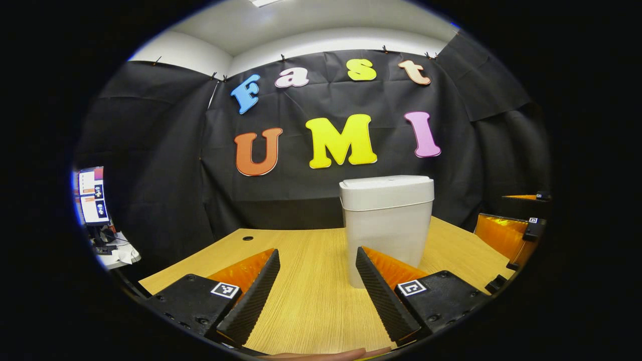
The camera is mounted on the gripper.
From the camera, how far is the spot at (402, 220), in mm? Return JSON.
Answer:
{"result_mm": 253}
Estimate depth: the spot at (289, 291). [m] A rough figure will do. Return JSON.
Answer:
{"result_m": 0.30}
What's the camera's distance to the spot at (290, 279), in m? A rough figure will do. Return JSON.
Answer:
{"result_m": 0.35}
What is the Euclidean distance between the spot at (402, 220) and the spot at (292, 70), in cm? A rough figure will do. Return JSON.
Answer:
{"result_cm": 113}
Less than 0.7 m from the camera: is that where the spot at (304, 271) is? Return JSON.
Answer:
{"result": true}
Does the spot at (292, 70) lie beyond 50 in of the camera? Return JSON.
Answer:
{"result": false}
